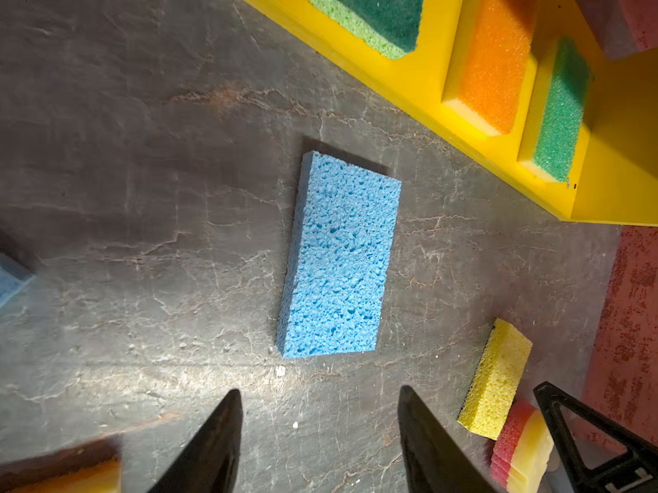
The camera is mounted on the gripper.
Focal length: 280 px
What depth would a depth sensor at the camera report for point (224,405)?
Estimated at 8.3 centimeters.
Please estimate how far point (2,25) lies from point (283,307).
Best guess: 16.9 centimeters.
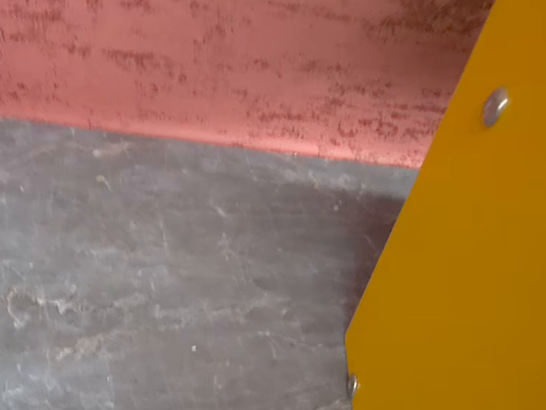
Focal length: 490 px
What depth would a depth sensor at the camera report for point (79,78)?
Estimated at 42.7 centimeters.
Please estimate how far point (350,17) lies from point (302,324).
Best guess: 23.9 centimeters.
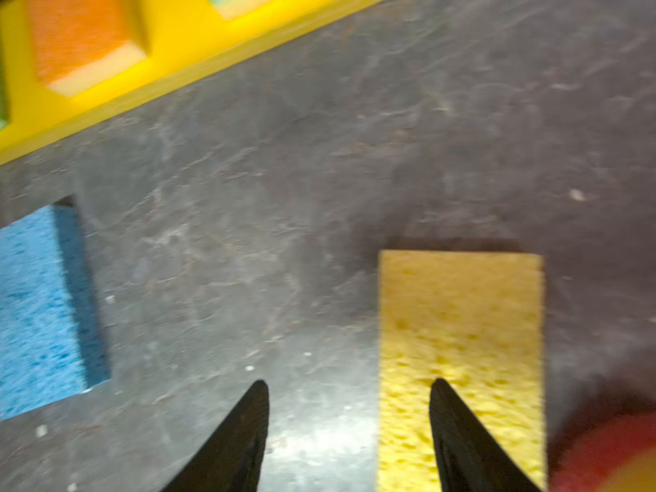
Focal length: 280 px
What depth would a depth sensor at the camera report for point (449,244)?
Estimated at 14.9 centimeters.
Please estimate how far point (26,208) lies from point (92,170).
Best guess: 6.7 centimeters.
